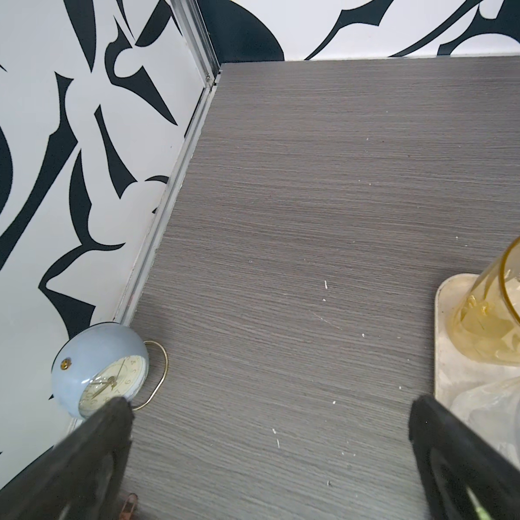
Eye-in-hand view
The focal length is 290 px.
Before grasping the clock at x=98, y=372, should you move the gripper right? No
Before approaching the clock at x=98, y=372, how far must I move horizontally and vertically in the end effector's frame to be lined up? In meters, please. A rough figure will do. 0.16 left / 0.13 down
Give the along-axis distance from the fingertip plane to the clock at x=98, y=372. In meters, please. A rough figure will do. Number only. 0.13
